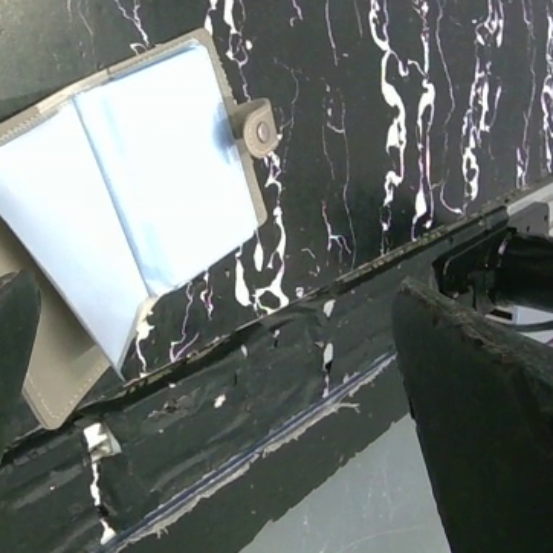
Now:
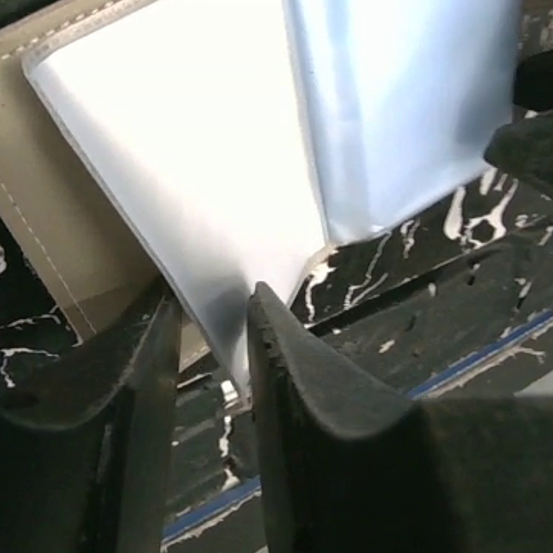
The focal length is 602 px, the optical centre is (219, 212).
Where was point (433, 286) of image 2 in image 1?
[244, 347]
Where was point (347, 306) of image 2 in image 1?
[172, 359]
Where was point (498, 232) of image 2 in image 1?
[283, 301]
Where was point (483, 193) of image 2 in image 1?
[259, 269]
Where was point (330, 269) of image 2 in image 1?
[151, 327]
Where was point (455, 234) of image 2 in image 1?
[247, 302]
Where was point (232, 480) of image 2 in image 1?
[109, 532]
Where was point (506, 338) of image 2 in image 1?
[327, 397]
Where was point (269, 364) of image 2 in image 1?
on the gripper
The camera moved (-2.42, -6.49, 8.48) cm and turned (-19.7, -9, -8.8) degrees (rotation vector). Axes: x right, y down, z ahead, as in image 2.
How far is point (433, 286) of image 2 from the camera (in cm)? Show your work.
Same point in image 1: (244, 347)
Lens distortion: small
With the camera's turn undone = (244, 347) rotated by (19.7, 9, 8.8) degrees = (334, 148)
Parallax in y = 148 - 286 = -138 px
Pixels from centre = 148 - 212 = -64 px
Depth = (focal length * move down - pixels from centre * move ahead) / parallax = (602 * (-6.49) - (-64) * 8.48) / (-138) = (-3906.98 - (-542.72)) / (-138) = -3364.26 / (-138) = 24.4 cm
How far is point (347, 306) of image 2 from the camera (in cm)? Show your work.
Same point in image 1: (172, 359)
Lens distortion: small
With the camera's turn undone = (172, 359) rotated by (19.7, 9, 8.8) degrees = (262, 148)
Parallax in y = 148 - 306 = -158 px
Pixels from centre = 148 - 212 = -64 px
Depth = (focal length * move down - pixels from centre * move ahead) / parallax = (602 * (-6.49) - (-64) * 8.48) / (-158) = (-3906.98 - (-542.72)) / (-158) = -3364.26 / (-158) = 21.3 cm
